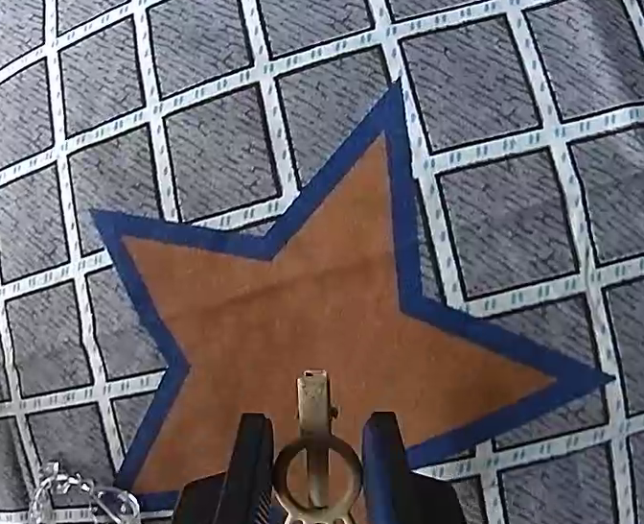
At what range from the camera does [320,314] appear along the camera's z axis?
0.571ft

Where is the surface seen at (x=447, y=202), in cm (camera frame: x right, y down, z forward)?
(3.6, -1.7, 16.7)

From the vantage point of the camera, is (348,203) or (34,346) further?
(34,346)

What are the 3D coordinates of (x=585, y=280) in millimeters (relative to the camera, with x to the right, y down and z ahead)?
(76, 5, 159)

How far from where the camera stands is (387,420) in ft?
0.372

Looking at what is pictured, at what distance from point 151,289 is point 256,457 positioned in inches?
3.94

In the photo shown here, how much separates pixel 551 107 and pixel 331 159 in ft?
0.225

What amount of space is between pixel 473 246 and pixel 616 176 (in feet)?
0.159

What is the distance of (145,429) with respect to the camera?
0.185 m

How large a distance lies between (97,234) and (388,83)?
108mm

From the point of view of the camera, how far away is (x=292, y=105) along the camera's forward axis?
0.179 metres

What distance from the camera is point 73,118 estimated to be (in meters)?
0.197

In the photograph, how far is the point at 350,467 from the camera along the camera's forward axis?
0.126 metres

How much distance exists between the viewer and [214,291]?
0.181 meters

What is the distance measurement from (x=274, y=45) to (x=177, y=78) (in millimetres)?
35

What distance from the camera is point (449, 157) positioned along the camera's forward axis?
0.552 ft

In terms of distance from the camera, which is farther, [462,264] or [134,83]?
[134,83]

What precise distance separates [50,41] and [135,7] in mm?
39

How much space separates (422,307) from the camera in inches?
6.62

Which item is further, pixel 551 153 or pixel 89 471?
pixel 89 471

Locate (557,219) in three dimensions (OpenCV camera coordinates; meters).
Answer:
(0.068, -0.013, 0.161)
